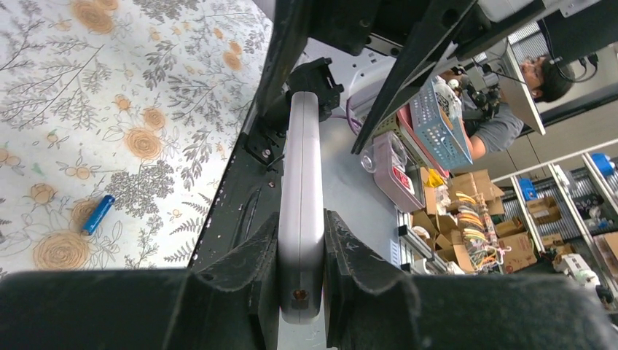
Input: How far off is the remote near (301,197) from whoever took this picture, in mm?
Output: 121
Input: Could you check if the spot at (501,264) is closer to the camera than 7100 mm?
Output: yes
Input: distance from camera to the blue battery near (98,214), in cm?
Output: 30.0
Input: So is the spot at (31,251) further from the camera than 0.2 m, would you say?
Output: yes
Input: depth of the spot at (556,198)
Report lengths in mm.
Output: 3618
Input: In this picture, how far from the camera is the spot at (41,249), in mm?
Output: 266
